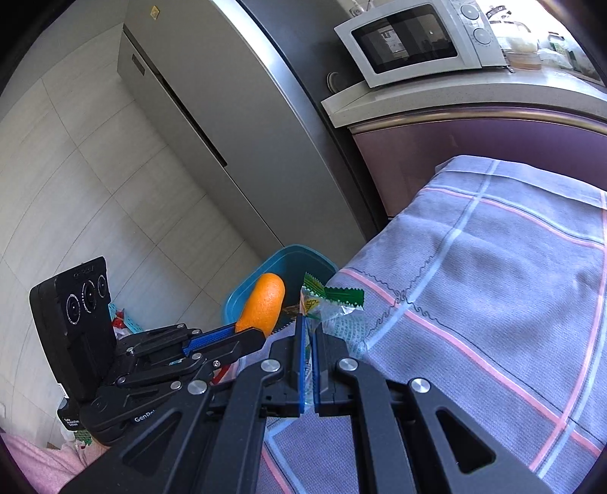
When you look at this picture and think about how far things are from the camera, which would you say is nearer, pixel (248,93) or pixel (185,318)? Checking pixel (248,93) against pixel (185,318), the one with less depth is pixel (248,93).
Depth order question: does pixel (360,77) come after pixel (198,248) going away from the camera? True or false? false
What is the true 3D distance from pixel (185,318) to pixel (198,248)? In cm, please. The actual distance between pixel (185,318) and pixel (198,248) is close to 45.6 cm.
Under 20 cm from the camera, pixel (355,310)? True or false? true
